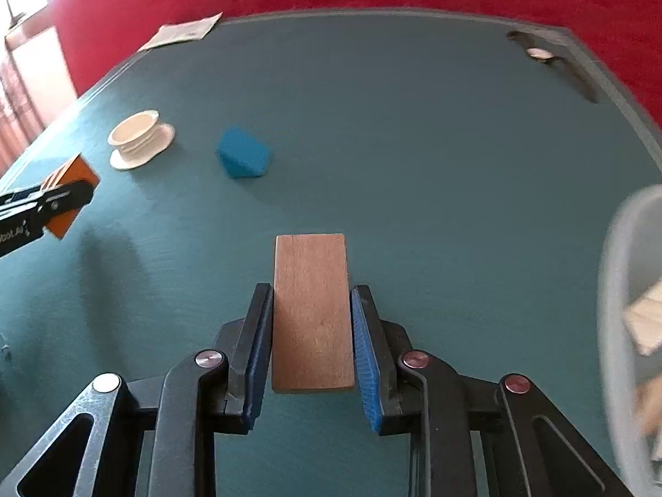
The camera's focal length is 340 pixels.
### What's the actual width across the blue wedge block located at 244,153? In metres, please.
Around 0.038 metres.

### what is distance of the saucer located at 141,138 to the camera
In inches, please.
Around 10.4 inches.

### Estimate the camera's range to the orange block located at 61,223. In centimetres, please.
Around 19.2 centimetres.

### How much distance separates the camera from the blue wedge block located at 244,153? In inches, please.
Around 9.3 inches.

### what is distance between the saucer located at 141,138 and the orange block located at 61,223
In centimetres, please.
Around 10.5 centimetres.

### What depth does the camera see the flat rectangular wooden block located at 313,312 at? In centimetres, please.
Around 11.2 centimetres.

